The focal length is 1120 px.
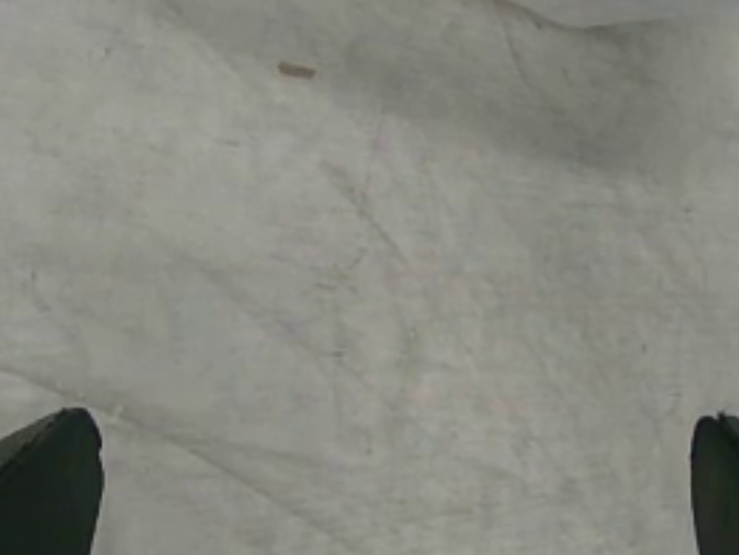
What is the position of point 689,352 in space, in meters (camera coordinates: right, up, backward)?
(0.105, -0.025, -0.358)

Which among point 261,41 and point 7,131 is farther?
point 261,41

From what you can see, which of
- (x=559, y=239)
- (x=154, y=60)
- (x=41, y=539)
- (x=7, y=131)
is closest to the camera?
(x=41, y=539)

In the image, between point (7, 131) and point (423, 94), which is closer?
point (7, 131)

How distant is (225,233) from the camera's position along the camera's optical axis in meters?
0.284

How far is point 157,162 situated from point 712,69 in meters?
0.213

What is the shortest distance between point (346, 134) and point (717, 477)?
0.190 m

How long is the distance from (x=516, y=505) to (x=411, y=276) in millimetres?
71

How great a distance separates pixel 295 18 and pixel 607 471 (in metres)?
0.160

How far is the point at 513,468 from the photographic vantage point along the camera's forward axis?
0.314 m

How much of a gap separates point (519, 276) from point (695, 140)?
97 mm

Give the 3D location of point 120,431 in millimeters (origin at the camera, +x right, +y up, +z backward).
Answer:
(-57, -36, -260)

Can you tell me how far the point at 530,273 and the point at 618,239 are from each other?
39mm

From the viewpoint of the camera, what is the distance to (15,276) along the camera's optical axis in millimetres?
256

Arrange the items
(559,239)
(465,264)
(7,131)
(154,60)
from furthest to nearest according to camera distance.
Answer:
(559,239) > (465,264) > (154,60) > (7,131)

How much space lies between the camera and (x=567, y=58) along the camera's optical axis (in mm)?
357

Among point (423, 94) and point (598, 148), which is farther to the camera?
point (598, 148)

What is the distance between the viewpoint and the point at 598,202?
351mm

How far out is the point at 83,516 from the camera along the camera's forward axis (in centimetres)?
14.7

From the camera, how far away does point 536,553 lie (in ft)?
1.023

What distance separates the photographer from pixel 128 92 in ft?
0.914

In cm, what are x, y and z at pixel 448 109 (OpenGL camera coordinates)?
(2.4, 4.9, -32.8)

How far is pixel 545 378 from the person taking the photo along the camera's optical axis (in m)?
0.326
